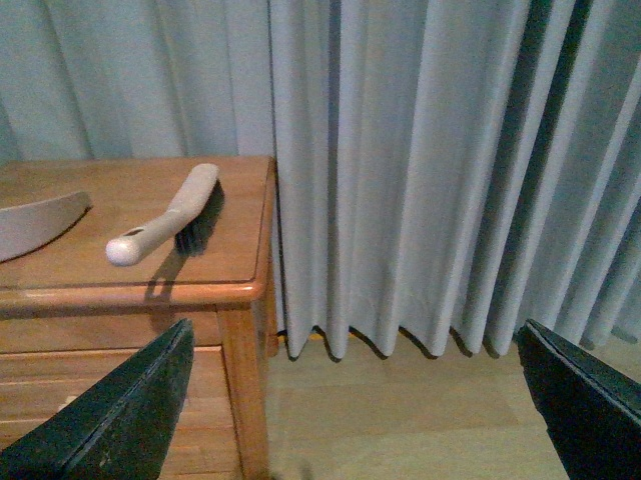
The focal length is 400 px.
<question>If the gripper were to line up with the brush handle @ (127, 249), would it shift left or right?</question>
<answer>Left.</answer>
<question>Does the TCP fall short of the brush handle @ (127, 249) after 10 centimeters along its heading? True or false?</question>
<answer>True.</answer>
